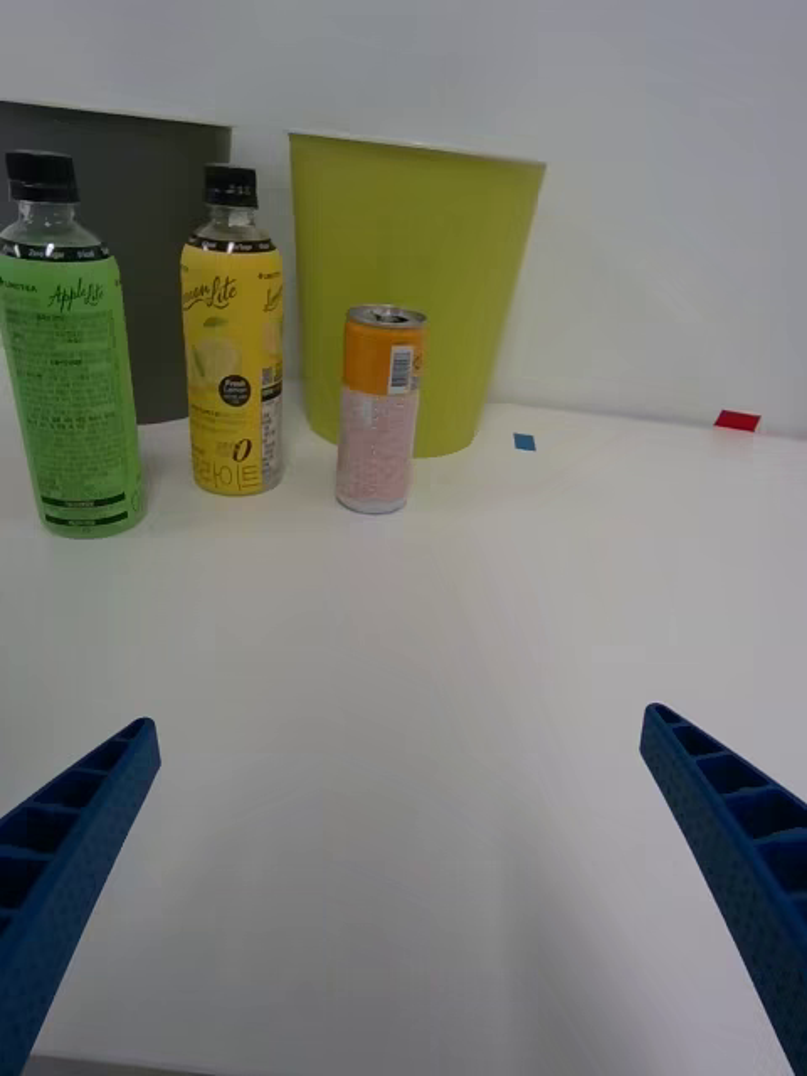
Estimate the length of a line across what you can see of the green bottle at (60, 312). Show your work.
Actual span ≈ 20.7 cm
Opposite edges: (42, 151), (87, 537)
Span in pixels = √((87 - 42)² + (537 - 151)²) = 389 px
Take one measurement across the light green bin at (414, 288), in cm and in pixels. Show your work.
Actual span ≈ 17.2 cm
Opposite edges: (297, 285), (508, 313)
Span in pixels = √((508 - 297)² + (313 - 285)²) = 213 px
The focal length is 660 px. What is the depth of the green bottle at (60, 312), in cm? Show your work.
Distance = focal length · actual span / span in pixels = 660 · 20.7 / 389 = 35.1 cm
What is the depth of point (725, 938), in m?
0.235
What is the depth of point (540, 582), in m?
0.418
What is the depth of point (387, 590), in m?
0.394
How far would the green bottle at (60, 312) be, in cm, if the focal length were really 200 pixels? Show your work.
Distance = focal length · actual span / span in pixels = 200 · 20.7 / 389 = 10.6 cm
